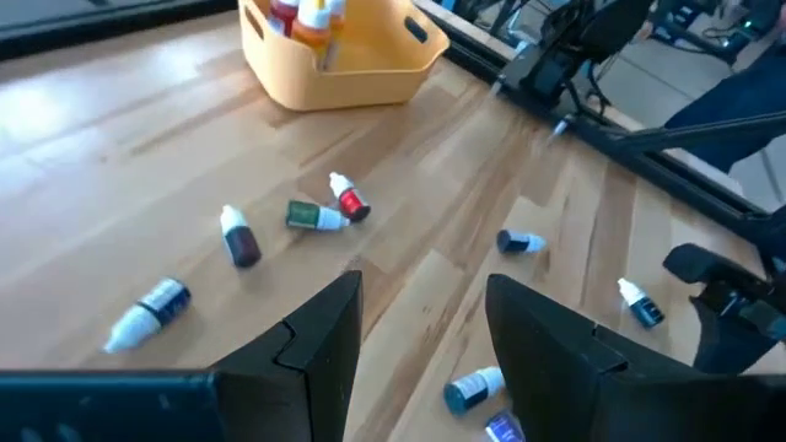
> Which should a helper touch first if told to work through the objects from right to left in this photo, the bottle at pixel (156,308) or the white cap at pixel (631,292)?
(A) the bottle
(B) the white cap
B
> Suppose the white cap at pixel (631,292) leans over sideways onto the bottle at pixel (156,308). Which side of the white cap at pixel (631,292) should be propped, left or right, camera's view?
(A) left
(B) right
A
